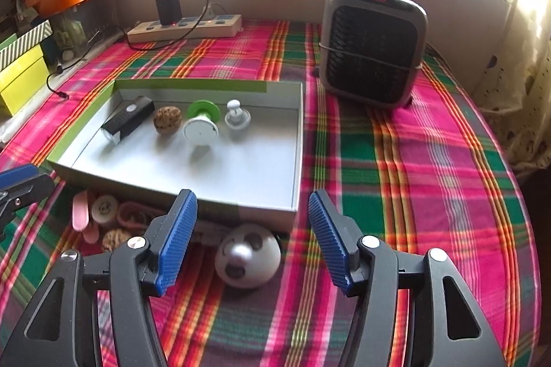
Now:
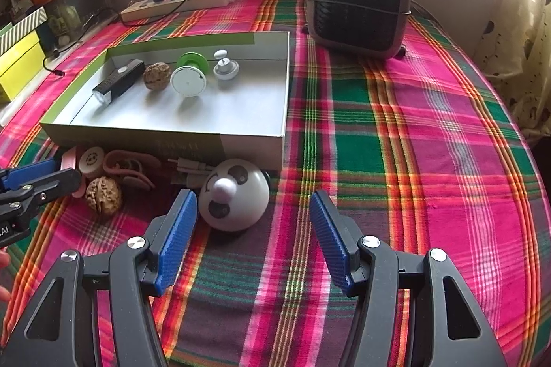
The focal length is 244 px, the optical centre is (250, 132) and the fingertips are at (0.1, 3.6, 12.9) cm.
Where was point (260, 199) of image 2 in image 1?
[273, 263]
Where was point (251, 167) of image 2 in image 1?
[265, 234]
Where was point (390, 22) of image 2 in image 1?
[401, 76]
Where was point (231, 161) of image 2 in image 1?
[247, 226]
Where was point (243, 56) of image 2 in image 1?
[254, 103]
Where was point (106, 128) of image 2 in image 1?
[122, 183]
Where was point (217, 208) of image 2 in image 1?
[234, 271]
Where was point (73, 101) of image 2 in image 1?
[80, 136]
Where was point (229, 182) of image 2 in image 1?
[246, 249]
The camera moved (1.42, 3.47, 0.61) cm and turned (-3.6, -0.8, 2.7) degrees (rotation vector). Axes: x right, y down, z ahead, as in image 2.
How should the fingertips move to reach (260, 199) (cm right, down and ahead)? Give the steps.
In image 1: (273, 263)
Lens distortion: too large to triangulate
Depth ≈ 13.6 cm
Right of the camera ≈ 0.6 cm
Down from the camera ≈ 3.9 cm
Offset = (right, down, depth) - fingertips = (0.6, 3.9, 13.6) - (0.1, 3.6, 12.9) = (0.5, 0.3, 0.7) cm
Would the fingertips close on that exact spot? maybe
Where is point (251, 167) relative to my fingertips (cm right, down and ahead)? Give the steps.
In image 1: (265, 234)
Lens distortion: too large to triangulate
Depth ≈ 14.3 cm
Right of the camera = (x - centre x) × depth / focal length = (251 - 250) × 14.3 / 244 = 0.1 cm
Down from the camera = (y - centre y) × depth / focal length = (167 - 132) × 14.3 / 244 = 2.1 cm
Offset = (right, down, depth) - fingertips = (0.1, 2.1, 14.3) - (0.1, 3.6, 12.9) = (0.0, -1.5, 1.4) cm
Would the fingertips close on that exact spot? no
